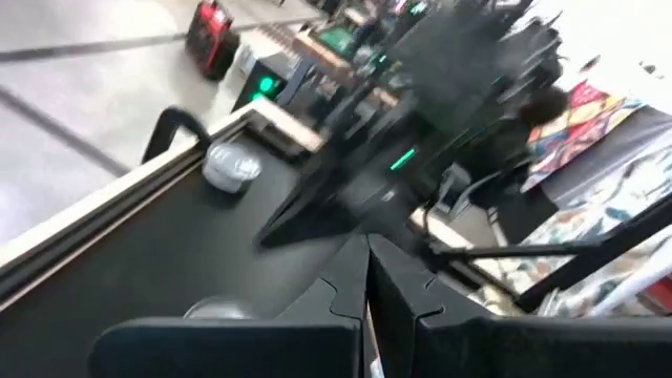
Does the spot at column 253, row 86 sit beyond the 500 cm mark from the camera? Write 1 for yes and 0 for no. 0
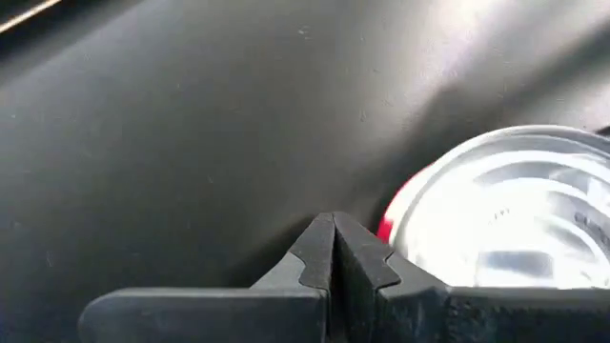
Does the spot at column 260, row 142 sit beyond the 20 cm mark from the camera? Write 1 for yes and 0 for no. 0
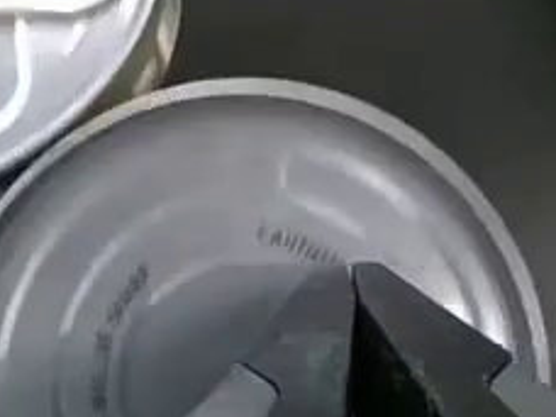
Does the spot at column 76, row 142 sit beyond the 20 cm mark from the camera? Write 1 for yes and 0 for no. 0
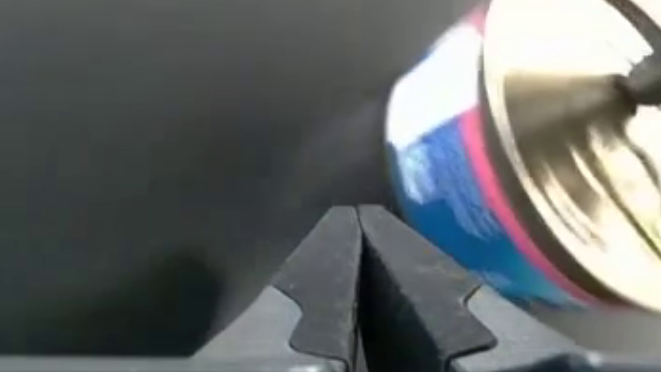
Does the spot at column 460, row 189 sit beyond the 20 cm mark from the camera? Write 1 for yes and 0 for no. 0
